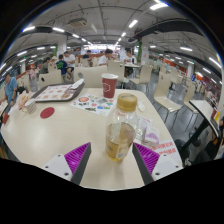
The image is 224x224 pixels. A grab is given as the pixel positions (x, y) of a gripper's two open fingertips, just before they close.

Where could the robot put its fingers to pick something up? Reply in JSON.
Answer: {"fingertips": [[104, 112], [143, 120]]}

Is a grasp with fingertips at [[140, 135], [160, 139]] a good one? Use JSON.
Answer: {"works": true}

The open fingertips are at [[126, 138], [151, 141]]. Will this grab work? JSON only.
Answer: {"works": false, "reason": "finger_hits_object"}

